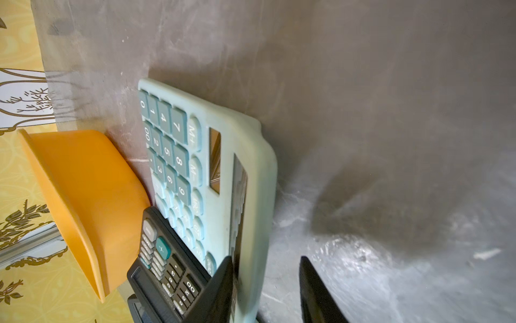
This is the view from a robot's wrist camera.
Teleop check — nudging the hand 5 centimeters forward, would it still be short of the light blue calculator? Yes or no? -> No
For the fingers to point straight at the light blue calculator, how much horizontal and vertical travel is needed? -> Left: 2.8 centimeters and up: 4.1 centimeters
